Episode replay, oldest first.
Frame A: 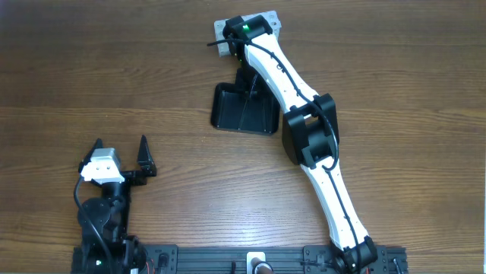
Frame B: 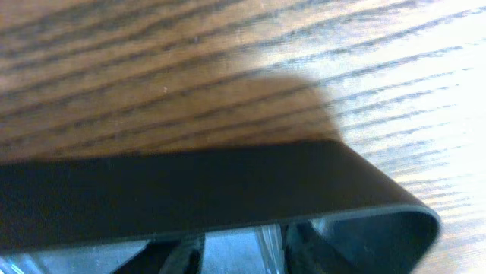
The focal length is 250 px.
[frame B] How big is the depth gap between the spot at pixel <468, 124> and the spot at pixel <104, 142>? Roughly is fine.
about 0.02 m
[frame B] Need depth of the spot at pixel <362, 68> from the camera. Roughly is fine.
about 0.09 m
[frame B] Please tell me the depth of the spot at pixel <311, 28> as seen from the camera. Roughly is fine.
about 0.08 m
